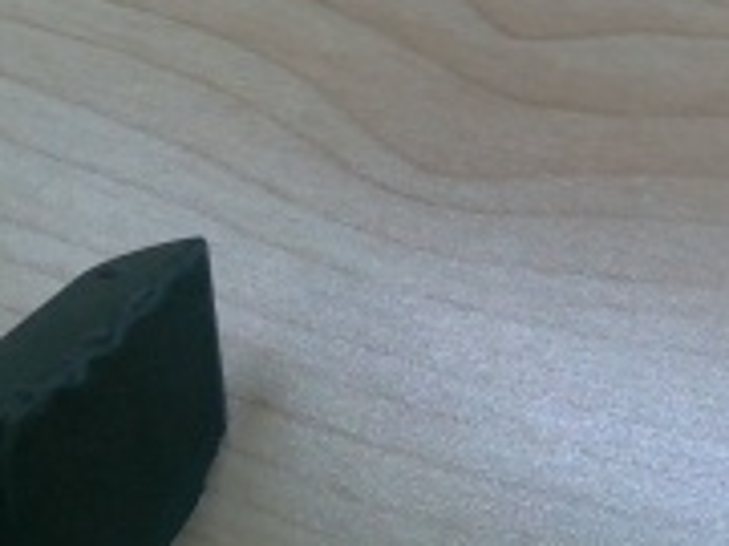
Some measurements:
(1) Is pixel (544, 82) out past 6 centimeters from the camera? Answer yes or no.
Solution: yes
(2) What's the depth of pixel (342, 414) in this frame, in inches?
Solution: roughly 4 inches
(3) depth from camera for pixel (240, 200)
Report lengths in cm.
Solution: roughly 12 centimeters
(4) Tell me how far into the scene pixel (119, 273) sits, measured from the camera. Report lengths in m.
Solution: roughly 0.08 meters
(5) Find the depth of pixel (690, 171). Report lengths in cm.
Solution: roughly 11 centimeters
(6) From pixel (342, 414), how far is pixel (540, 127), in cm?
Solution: roughly 5 centimeters
